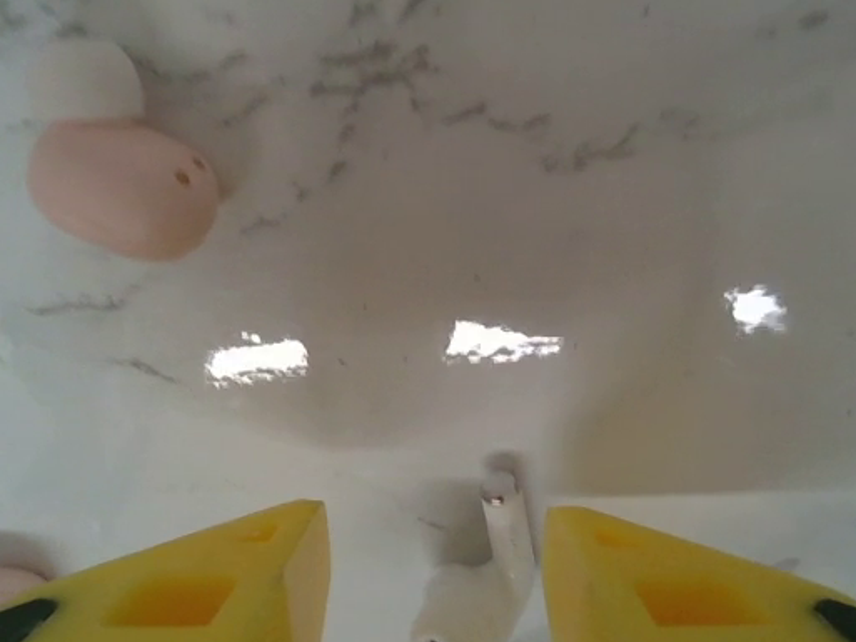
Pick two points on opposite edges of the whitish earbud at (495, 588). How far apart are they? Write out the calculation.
True size: about 1.4 cm
Edges: (449, 565), (525, 603)
Size in the image = sqrt((525 - 449)^2 + (603 - 565)^2) = 85 px
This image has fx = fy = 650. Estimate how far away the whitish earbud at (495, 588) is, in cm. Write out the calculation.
Depth = focal length * true size / size in the image = 650 * 1.4 / 85 = 10.7 cm
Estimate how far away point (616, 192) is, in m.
0.08
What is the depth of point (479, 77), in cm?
7.3
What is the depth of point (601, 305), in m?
0.08
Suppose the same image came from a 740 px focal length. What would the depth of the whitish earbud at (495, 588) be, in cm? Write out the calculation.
Depth = focal length * true size / size in the image = 740 * 1.4 / 85 = 12.2 cm
